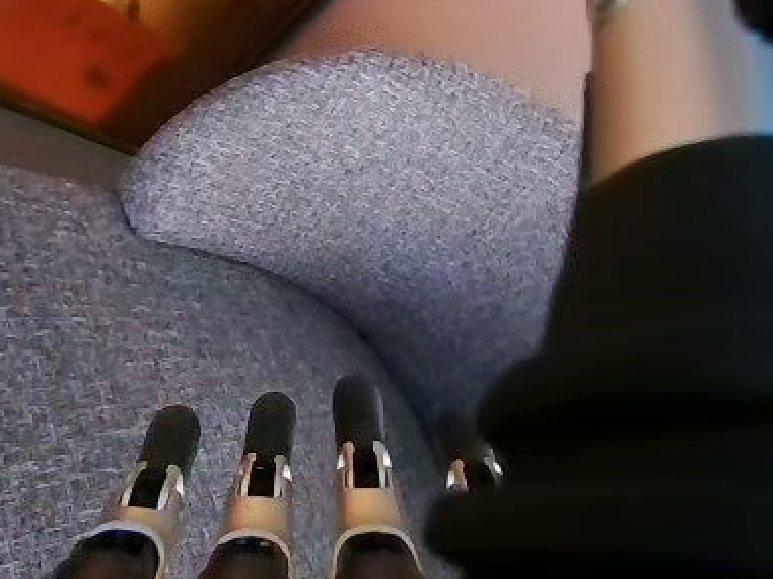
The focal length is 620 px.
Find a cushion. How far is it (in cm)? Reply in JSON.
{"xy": [402, 187], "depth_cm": 68.0}
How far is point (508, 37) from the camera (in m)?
0.985
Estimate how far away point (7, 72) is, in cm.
111.8
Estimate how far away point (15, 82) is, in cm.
114.0
